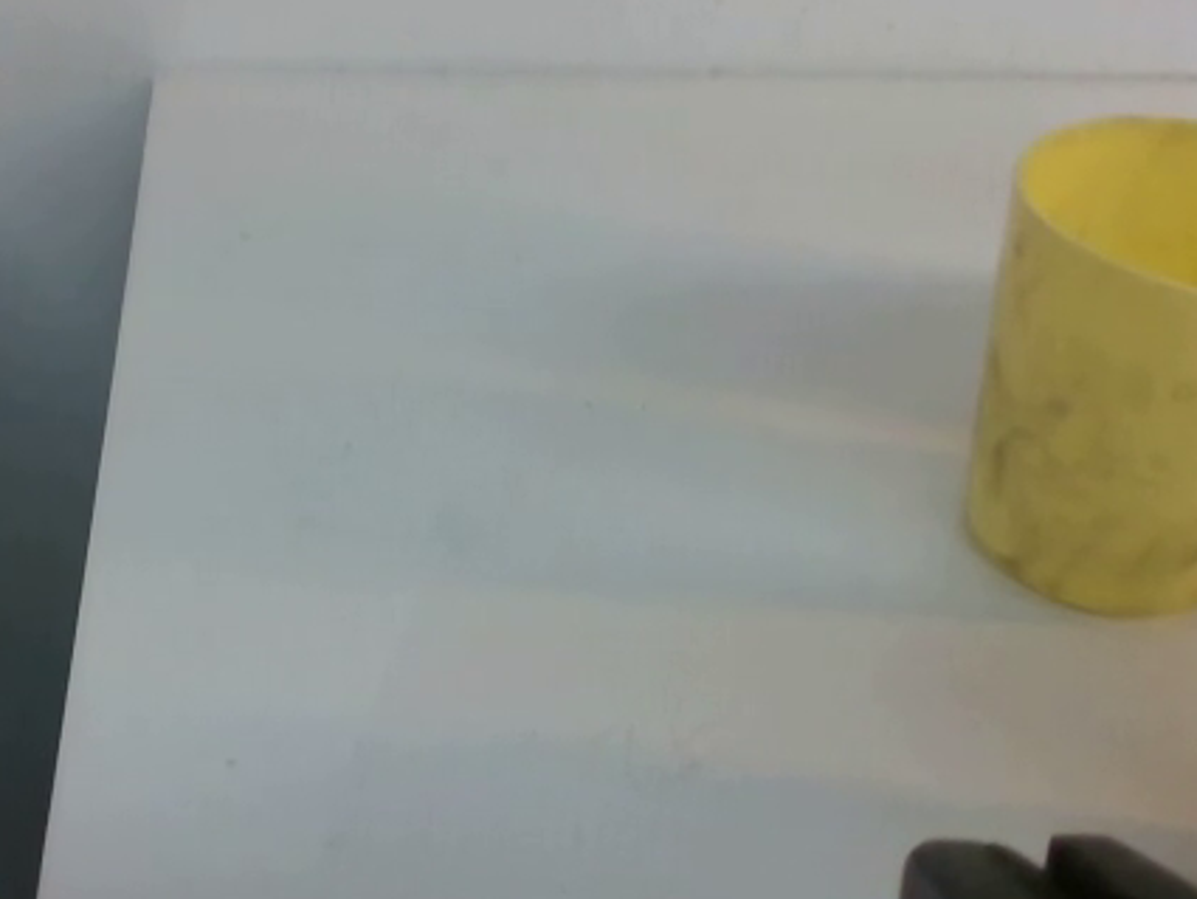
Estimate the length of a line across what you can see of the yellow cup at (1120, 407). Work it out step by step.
Physical span ≈ 10.5 cm
Edge pixels: (1120, 119), (1120, 615)
Span in the image = 615 − 119 = 496 px
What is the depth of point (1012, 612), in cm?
37.0
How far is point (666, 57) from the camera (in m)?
0.585
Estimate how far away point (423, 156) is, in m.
0.535
